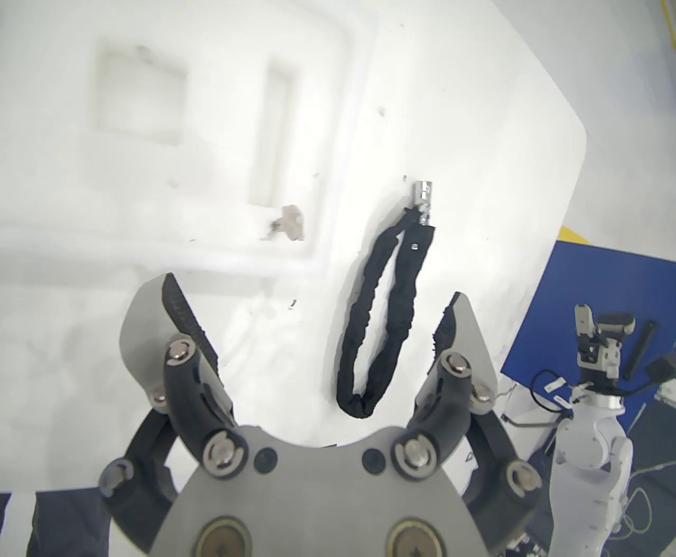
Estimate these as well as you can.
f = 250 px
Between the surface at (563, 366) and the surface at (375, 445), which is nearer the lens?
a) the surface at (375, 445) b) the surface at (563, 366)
a
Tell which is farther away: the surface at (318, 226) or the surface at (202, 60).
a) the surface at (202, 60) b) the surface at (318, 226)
b
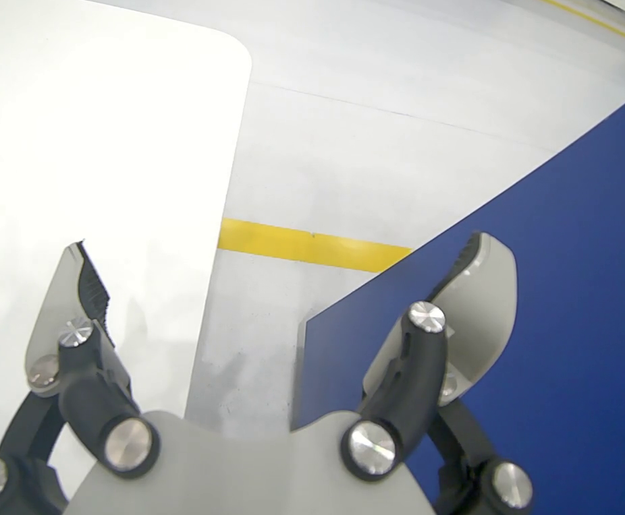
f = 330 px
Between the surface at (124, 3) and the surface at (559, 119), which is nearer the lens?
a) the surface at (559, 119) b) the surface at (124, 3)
b
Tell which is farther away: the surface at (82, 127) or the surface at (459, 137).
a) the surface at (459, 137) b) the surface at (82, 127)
a
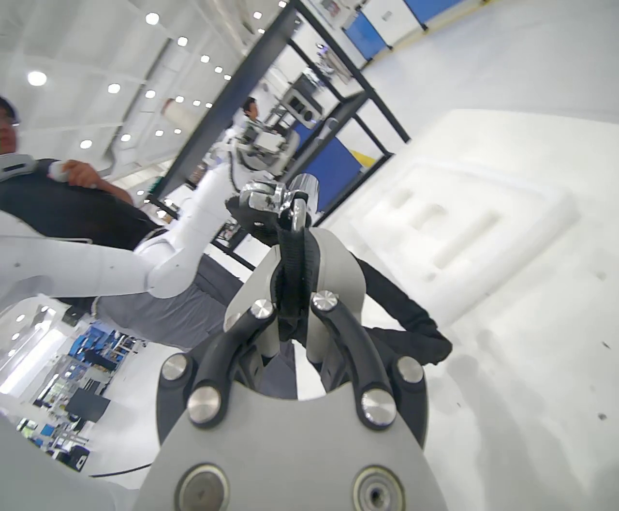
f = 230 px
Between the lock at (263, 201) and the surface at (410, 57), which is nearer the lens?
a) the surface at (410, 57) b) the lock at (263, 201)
b
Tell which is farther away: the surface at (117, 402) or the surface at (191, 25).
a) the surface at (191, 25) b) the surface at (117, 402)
a
